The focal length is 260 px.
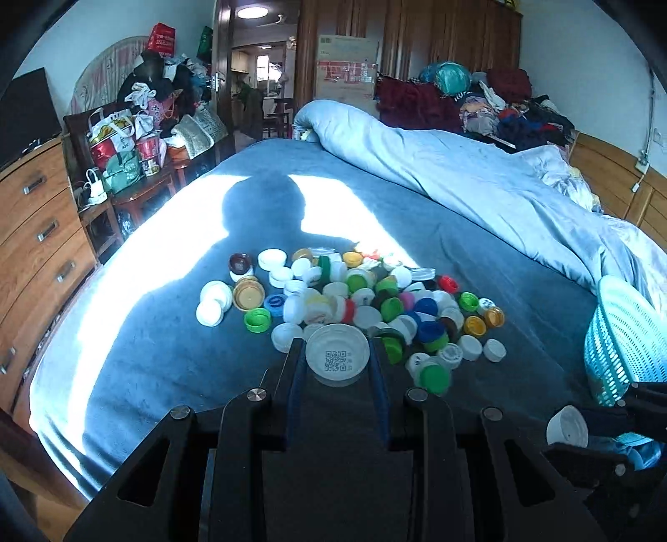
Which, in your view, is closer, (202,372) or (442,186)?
(202,372)

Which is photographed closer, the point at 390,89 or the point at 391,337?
the point at 391,337

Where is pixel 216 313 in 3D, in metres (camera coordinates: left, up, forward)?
(0.129, -0.033, 0.261)

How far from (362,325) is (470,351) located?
4.99 inches

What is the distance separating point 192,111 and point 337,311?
1.844 m

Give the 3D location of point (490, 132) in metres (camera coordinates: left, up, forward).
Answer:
(-1.029, 0.994, 1.245)

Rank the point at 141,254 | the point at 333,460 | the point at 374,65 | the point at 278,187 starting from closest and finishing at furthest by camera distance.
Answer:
the point at 333,460
the point at 141,254
the point at 278,187
the point at 374,65

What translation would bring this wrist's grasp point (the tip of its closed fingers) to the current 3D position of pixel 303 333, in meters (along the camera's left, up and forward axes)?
(0.031, -0.016, 0.124)

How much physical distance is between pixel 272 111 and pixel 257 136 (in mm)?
744

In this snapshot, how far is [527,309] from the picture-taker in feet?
1.121

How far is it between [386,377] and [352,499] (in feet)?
0.463

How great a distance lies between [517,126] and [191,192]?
1.752m

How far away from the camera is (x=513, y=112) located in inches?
43.92

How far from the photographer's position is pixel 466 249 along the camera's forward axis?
1.536ft

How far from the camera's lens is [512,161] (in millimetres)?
956

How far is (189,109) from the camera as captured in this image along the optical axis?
1238 millimetres

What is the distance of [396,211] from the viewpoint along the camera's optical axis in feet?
1.853

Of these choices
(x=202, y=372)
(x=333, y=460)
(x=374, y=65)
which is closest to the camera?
(x=333, y=460)

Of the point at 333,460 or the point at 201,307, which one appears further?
the point at 201,307

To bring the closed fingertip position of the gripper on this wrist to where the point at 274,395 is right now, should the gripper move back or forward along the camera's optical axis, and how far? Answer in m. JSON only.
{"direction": "back", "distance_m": 0.049}

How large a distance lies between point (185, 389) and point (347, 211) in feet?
1.488

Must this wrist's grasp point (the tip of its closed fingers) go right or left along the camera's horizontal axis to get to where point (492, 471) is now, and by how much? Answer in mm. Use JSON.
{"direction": "right", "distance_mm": 40}

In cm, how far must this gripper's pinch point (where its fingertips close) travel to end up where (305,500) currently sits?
13.1

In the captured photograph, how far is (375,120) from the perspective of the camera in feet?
2.822

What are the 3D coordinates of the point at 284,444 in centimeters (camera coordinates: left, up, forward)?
(1.5, -4.9, 6.6)

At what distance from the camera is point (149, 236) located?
40.2 cm

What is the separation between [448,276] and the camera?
0.384m
